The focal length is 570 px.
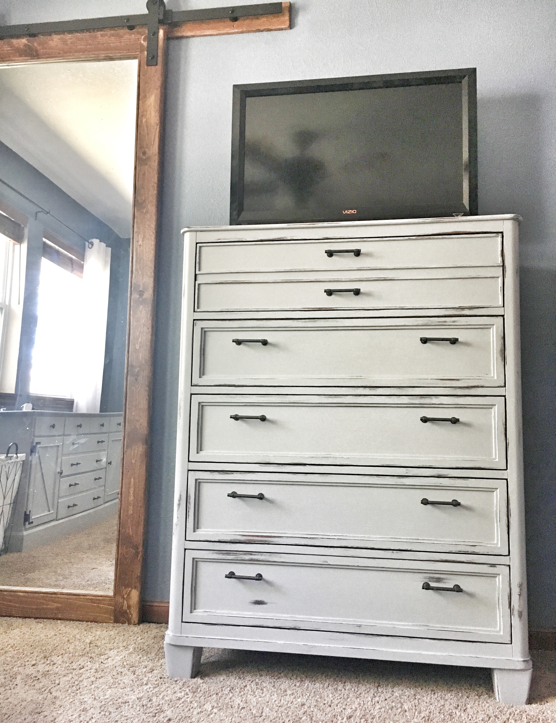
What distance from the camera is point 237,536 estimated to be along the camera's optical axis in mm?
1623

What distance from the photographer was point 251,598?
1599 mm

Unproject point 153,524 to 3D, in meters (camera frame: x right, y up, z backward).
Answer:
(-0.46, -0.61, -2.12)

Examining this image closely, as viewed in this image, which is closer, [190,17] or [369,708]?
[369,708]

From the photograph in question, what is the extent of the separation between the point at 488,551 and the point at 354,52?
1842 mm

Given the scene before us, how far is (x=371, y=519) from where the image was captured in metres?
1.58

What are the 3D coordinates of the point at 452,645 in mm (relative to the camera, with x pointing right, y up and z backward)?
(459, -746, -1499)

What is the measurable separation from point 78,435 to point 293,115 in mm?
1404

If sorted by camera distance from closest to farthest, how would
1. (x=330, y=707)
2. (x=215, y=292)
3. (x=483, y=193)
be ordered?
(x=330, y=707)
(x=215, y=292)
(x=483, y=193)

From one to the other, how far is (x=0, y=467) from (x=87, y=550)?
18.1 inches

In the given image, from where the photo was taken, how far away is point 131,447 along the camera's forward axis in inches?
84.1

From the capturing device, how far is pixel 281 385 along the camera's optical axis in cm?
166

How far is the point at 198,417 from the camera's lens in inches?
66.3

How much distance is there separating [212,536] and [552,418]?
1.22 meters

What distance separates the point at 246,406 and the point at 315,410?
20 cm

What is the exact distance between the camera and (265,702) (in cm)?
147

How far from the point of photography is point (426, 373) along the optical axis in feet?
5.24

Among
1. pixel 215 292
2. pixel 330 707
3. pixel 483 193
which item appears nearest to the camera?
pixel 330 707

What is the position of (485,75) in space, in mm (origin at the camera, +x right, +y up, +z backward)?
(765, 1053, -2104)

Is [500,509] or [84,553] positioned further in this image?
[84,553]

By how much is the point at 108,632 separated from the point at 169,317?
114 centimetres

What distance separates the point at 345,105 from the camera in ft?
6.40
